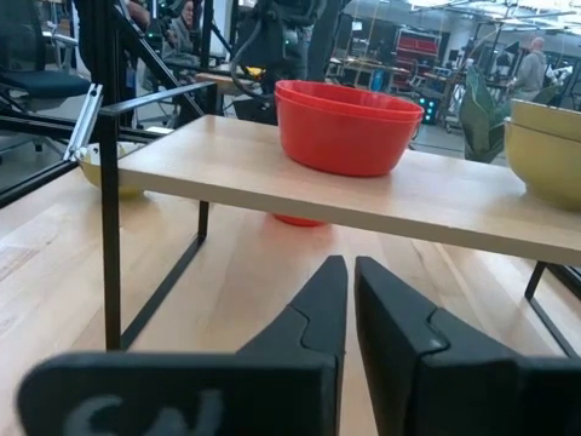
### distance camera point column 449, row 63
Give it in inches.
110.7 in

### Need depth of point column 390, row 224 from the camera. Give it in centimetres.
24.2 cm

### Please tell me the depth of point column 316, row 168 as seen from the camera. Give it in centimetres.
30.4 cm

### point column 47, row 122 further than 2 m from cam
no

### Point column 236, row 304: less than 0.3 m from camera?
no

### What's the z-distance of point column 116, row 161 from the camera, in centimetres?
24.3 cm

